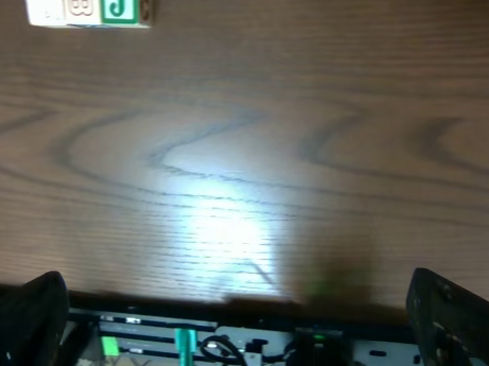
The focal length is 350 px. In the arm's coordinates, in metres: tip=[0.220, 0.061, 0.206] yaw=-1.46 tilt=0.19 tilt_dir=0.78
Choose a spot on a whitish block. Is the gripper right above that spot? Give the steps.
Whitish block: at (53, 4)
Going straight down, the gripper lands at: (261, 146)
Offset right in the image ≈ -0.160 m
Offset up in the image ≈ 0.111 m
Image right, in the arm's axes = (cos(yaw), sin(yaw)) = (cos(-1.46), sin(-1.46)) = (0.111, -0.994)
Image up, in the arm's axes = (-sin(yaw), cos(yaw)) = (0.994, 0.111)
Move = offset right · image right + offset up · image up = -0.160 · (0.111, -0.994) + 0.111 · (0.994, 0.111) = (0.093, 0.171) m
Goal = tip + move = (0.220, 0.061) + (0.093, 0.171) = (0.313, 0.232) m
Distance to move = √(0.093² + 0.171²) = 0.195 m
Lined up (within 0.02 m)? 0.195 ≥ 0.02, so no
